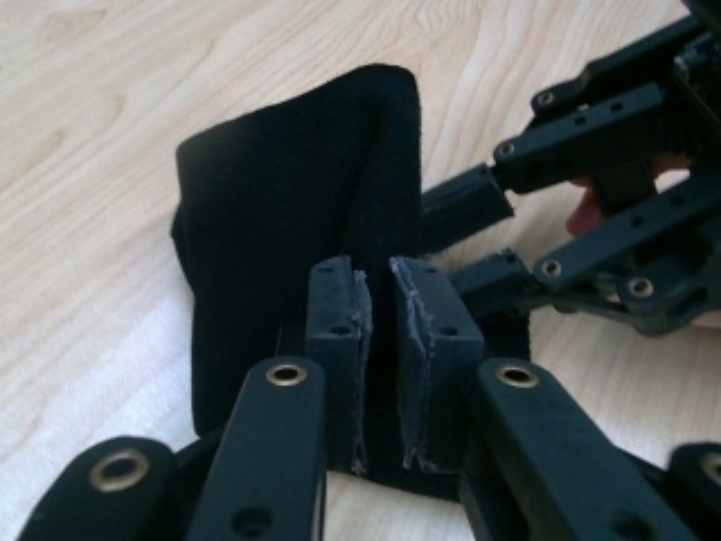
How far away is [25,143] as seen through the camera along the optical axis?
19.5 cm

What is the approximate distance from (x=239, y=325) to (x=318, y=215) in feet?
0.109

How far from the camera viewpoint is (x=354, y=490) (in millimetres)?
141

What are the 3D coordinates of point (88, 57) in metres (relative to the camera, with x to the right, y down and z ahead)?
(-0.135, -0.106, 0.233)

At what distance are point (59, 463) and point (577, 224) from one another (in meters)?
0.185

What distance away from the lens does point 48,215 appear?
0.177 m

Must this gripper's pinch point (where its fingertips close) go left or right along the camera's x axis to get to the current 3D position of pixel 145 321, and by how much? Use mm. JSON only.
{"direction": "left", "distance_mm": 74}

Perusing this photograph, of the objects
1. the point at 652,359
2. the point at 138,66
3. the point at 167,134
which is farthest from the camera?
the point at 138,66

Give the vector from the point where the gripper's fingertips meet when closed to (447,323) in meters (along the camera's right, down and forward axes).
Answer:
(0.012, 0.001, -0.036)

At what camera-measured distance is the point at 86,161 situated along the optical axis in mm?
195

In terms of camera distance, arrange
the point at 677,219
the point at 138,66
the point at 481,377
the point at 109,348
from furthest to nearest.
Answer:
the point at 138,66, the point at 109,348, the point at 677,219, the point at 481,377

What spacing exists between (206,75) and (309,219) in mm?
168

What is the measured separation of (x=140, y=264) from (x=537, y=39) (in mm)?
269

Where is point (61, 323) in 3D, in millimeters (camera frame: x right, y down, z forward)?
(-99, 18, 154)

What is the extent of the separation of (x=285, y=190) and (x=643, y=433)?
14.3 centimetres

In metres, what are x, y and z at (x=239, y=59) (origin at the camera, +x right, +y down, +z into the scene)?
(-0.063, -0.110, 0.250)

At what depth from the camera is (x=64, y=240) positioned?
172 mm

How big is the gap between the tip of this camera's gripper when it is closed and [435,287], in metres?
0.027

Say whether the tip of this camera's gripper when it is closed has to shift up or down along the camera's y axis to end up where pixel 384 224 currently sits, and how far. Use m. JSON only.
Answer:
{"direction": "up", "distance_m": 0.017}

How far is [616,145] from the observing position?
0.508ft

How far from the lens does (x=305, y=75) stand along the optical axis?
0.250m

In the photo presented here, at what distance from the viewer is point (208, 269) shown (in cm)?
12.1

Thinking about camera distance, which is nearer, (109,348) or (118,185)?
(109,348)

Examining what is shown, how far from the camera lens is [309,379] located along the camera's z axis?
0.068m

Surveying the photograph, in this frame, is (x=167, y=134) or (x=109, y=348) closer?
(x=109, y=348)

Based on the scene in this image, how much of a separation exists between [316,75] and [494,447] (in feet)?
0.753
